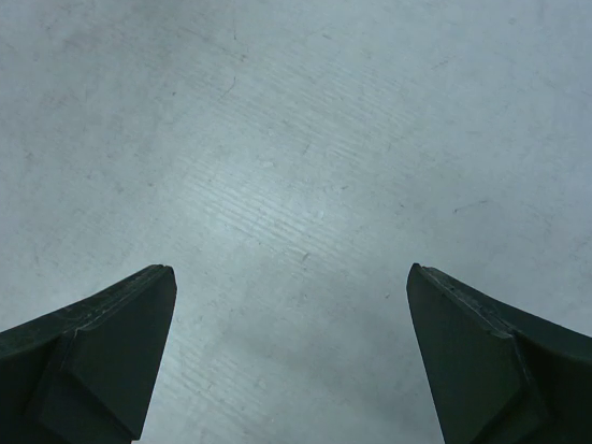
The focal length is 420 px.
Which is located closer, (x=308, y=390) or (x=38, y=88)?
(x=308, y=390)

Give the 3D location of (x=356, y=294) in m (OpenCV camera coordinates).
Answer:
(0.036, 0.044, 0.258)

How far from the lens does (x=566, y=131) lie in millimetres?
274

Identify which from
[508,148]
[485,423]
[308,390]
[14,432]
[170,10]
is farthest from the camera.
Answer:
[170,10]

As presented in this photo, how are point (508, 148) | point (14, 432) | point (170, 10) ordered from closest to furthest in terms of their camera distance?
point (14, 432), point (508, 148), point (170, 10)

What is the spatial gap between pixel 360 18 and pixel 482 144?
12.1 centimetres

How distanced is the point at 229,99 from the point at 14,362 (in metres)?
0.24

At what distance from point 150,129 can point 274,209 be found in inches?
3.97

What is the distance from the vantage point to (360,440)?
243 millimetres

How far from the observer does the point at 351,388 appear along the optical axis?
24.8 cm

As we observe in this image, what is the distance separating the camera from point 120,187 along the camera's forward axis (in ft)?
0.90

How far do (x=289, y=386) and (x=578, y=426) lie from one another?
0.671 feet

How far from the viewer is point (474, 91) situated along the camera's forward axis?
0.922ft

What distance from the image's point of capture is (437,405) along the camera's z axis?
0.12 meters

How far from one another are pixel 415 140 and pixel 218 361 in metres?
0.19

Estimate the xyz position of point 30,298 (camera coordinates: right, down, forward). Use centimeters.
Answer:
(-16.8, 4.8, 26.4)

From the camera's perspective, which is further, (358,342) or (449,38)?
(449,38)

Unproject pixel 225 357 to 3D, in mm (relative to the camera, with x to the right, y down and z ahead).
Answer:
(-43, 81, 254)

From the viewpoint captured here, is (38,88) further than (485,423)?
Yes

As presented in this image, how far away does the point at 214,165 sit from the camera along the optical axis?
0.908 ft

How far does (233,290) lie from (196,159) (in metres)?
0.09

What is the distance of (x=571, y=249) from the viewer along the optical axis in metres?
0.26

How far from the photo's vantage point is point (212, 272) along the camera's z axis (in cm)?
26.3
